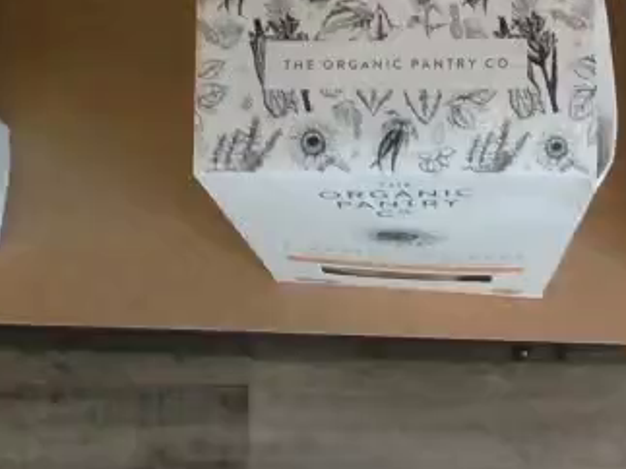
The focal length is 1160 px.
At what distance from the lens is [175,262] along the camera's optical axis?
53.3 centimetres

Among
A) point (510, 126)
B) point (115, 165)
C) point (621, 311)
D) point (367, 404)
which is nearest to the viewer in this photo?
point (510, 126)

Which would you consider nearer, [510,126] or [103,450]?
[510,126]

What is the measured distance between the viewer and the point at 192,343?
597mm

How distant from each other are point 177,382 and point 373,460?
0.106 meters

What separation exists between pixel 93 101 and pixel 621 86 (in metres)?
0.241

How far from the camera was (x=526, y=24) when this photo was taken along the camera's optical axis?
0.340 metres

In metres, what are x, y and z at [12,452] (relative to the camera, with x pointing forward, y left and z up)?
(0.594, 0.148, -0.108)

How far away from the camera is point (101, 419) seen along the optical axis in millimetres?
593

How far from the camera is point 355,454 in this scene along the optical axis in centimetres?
57.5

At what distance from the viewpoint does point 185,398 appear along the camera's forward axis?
23.28 inches

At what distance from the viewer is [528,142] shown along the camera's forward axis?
0.339m

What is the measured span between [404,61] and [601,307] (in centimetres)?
21.0

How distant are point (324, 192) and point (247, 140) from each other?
30 mm

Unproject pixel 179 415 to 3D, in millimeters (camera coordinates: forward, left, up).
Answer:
(589, 67, -91)

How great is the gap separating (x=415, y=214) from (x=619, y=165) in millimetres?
179

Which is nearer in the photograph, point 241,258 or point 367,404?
point 241,258

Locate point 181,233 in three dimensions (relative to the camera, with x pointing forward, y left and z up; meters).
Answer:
(0.535, 0.059, 0.000)

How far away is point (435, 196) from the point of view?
14.35 inches

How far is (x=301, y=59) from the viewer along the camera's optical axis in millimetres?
350

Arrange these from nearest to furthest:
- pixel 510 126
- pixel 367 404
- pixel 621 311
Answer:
pixel 510 126 < pixel 621 311 < pixel 367 404

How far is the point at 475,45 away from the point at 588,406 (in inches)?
11.08

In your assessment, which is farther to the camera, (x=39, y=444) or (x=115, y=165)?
(x=39, y=444)
